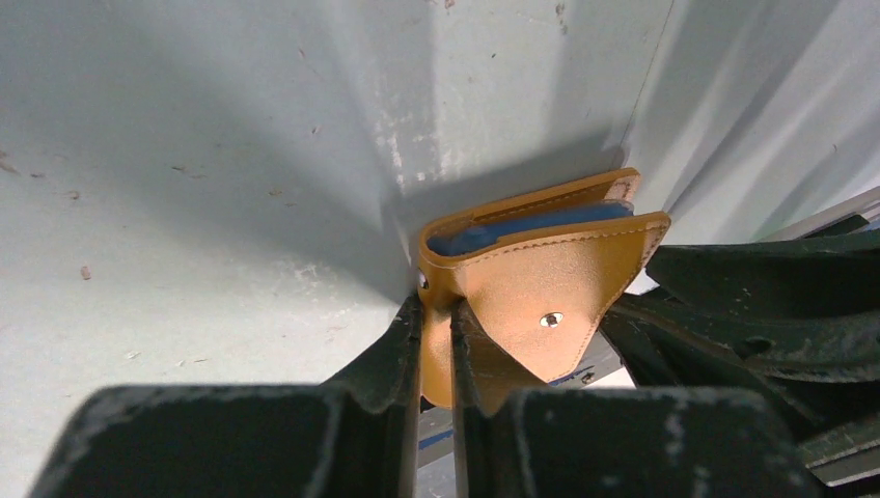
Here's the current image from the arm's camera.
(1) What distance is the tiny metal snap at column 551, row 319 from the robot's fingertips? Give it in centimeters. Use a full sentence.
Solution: The gap from the gripper tips to the tiny metal snap at column 551, row 319 is around 4.0 cm.
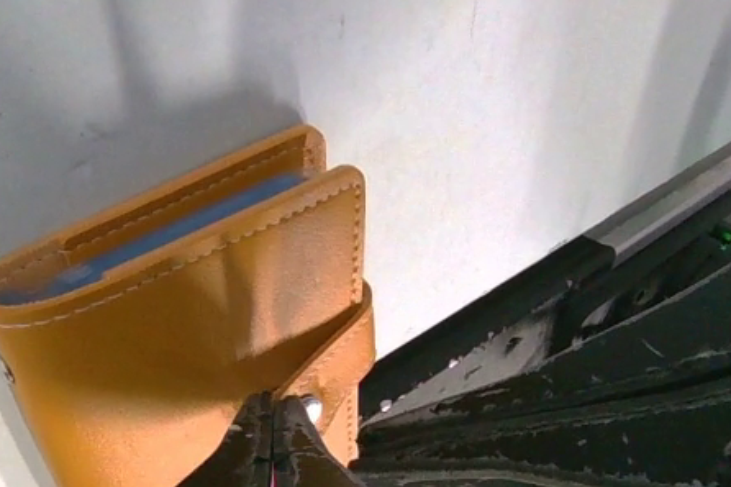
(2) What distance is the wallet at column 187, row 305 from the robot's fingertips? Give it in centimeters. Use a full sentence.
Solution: The gap from the gripper tips to the wallet at column 187, row 305 is around 3.4 cm.
